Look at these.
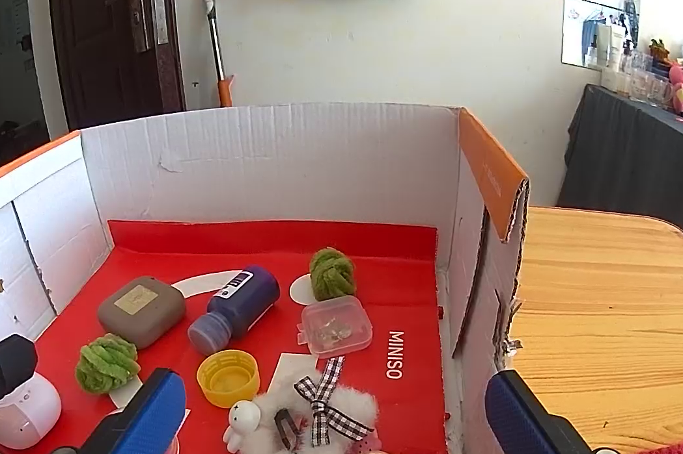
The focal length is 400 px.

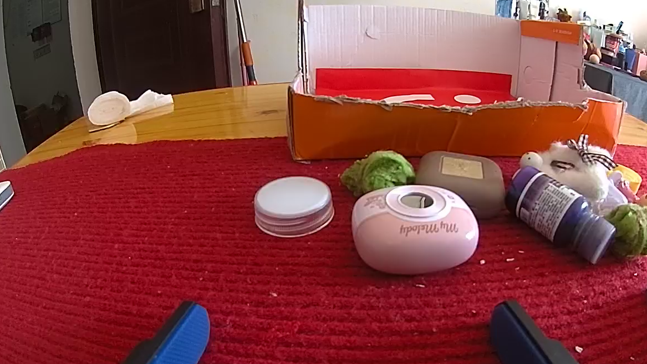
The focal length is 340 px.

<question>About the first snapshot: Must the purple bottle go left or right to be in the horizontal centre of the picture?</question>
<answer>Right</answer>
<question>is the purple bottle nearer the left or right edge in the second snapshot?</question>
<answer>Right</answer>
